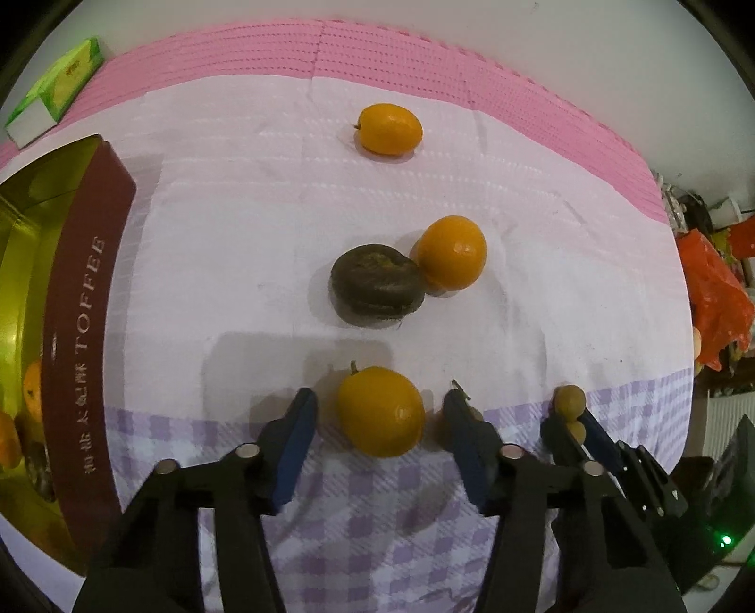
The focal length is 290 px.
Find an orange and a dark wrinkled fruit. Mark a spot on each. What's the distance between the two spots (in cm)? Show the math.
Orange: pixel (380, 411), depth ~ 10.9 cm
Dark wrinkled fruit: pixel (376, 284), depth ~ 11.8 cm
Gap in the image plane ~ 5.0 cm
Depth gap = 11.8 - 10.9 = 0.9 cm
Distance = sqrt(gap in the image plane**2 + depth gap**2) = sqrt(5.0**2 + 0.9**2) = 5.1 cm
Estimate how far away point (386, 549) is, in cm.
12.4
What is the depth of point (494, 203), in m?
0.18
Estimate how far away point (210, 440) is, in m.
0.11
